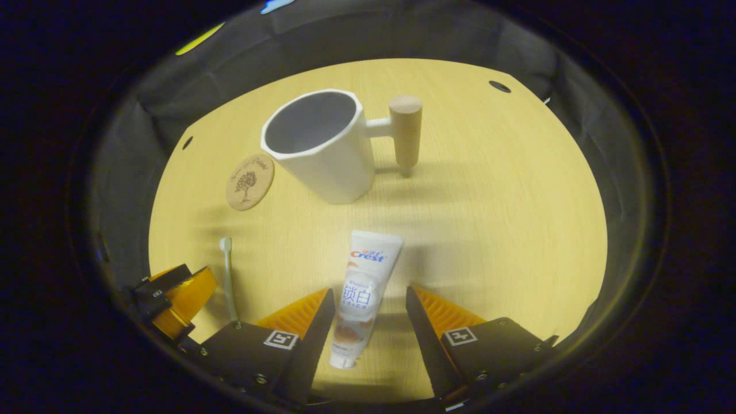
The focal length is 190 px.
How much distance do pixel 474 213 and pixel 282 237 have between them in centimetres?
22.6

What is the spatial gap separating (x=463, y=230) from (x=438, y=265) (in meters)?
0.050

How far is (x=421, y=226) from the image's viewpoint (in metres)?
0.186

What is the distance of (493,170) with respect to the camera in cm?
19.1

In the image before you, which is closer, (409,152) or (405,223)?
(409,152)

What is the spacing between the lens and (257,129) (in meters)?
0.267

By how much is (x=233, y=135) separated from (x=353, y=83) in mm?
276

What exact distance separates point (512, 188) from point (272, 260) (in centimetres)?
31.7

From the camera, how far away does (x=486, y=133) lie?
0.207m

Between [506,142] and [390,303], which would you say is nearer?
[390,303]

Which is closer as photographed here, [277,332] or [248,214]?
[277,332]

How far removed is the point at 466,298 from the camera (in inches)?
6.13

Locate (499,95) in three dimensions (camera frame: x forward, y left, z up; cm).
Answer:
(22.7, -26.6, 27.0)

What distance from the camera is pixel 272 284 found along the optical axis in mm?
187

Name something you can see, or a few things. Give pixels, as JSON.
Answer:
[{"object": "toothpaste", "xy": [362, 293]}]

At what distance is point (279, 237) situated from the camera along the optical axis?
0.667 ft

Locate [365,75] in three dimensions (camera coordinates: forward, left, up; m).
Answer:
(0.280, 0.006, 0.317)

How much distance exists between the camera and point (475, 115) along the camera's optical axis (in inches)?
8.59
